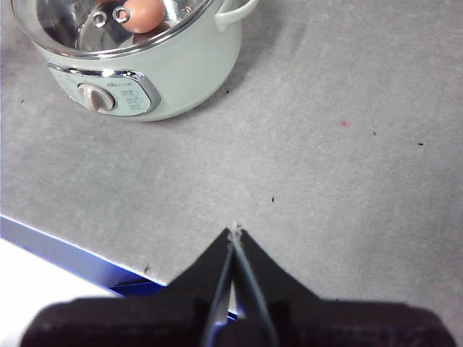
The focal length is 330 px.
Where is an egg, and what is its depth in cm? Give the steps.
Position in the image: (145, 14)
Endpoints: (118, 16), (163, 16)
Apparent span = 163 - 118 = 45 px
Actual span ~ 5.4 cm
Depth = focal length * actual span / apparent span = 330 * 5.4 / 45 = 39.6 cm
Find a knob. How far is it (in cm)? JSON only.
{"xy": [97, 99], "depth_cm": 36.2}
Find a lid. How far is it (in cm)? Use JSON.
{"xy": [89, 29], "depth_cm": 42.0}
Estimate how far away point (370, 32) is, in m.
0.452
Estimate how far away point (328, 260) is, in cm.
34.5
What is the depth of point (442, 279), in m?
0.326
